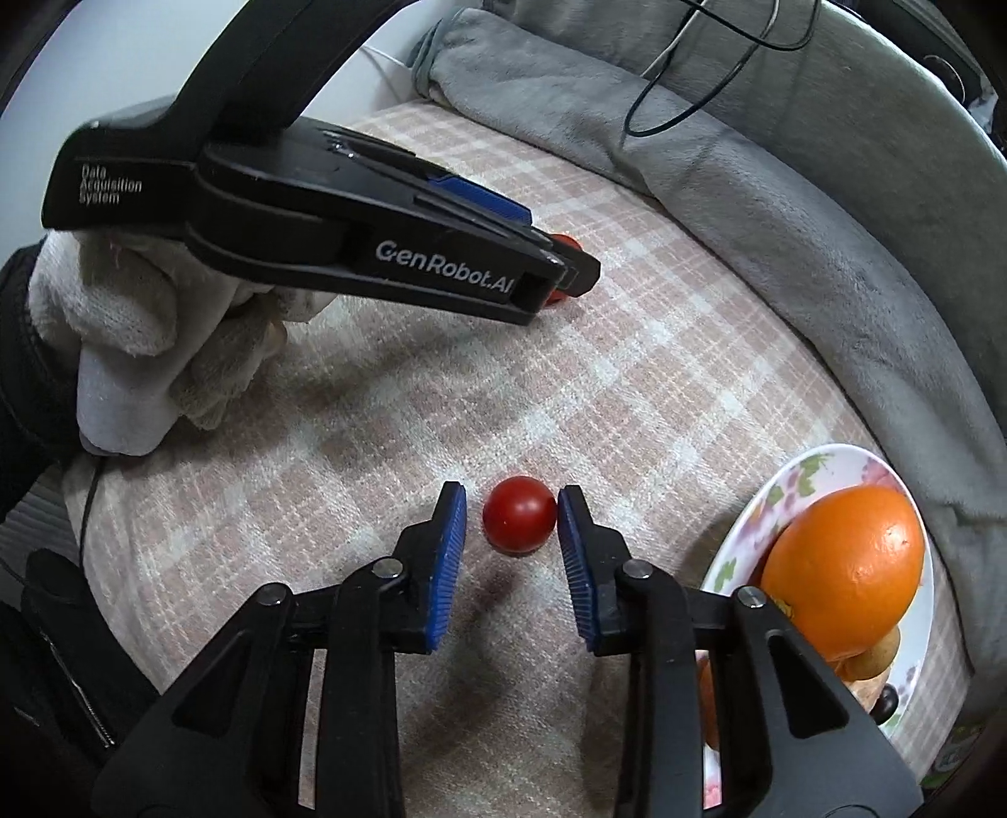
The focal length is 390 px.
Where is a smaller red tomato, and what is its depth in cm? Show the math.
Position in the image: (519, 512)
Endpoints: (488, 498), (550, 533)
Span in pixels = √((550 − 488)² + (533 − 498)²) = 71 px
True span ≈ 2.3 cm
Depth = focal length × true span ÷ span in pixels = 390 × 2.3 ÷ 71 = 12.6 cm
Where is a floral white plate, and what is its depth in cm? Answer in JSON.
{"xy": [834, 467], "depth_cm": 11.7}
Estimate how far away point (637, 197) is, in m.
0.225
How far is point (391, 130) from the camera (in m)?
0.251
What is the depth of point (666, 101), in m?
0.186
